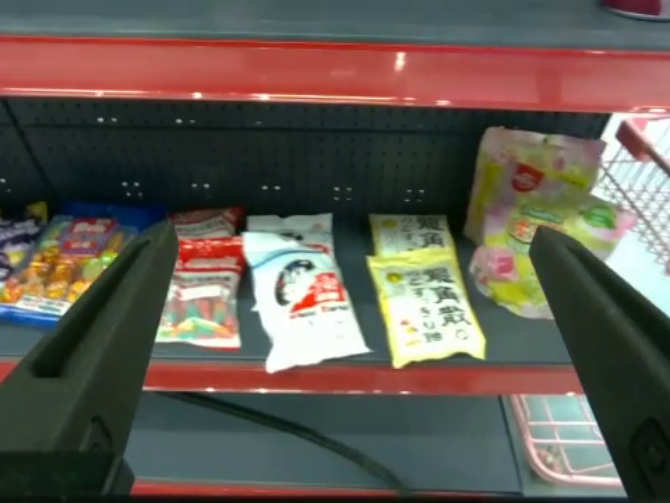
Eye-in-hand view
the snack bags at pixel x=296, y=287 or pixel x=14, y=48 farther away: the snack bags at pixel x=296, y=287
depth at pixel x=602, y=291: 0.101 m
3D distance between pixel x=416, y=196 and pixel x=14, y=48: 0.562 m
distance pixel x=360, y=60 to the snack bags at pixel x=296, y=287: 0.351 m
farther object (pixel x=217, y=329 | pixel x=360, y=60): pixel x=217, y=329
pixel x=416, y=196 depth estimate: 0.747 m
